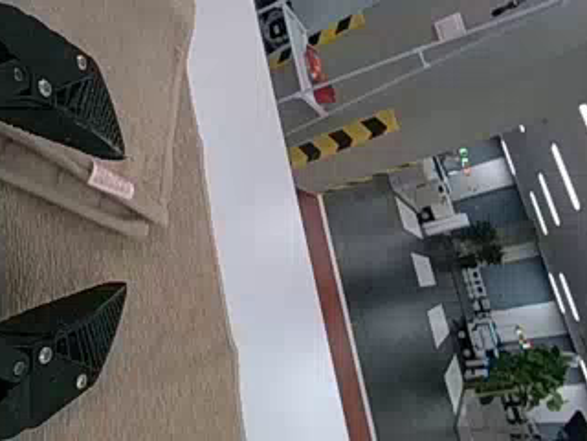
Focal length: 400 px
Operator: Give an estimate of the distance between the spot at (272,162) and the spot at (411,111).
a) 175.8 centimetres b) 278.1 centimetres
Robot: a
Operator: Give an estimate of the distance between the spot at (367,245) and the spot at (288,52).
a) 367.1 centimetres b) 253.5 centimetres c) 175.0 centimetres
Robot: b
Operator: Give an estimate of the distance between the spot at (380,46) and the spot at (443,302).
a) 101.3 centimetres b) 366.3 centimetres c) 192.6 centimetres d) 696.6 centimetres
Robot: d
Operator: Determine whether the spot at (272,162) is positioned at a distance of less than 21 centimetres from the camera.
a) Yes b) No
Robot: b
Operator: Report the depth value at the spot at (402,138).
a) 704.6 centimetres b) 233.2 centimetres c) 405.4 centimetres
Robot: b
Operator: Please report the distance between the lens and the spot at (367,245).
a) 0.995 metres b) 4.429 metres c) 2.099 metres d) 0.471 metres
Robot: b
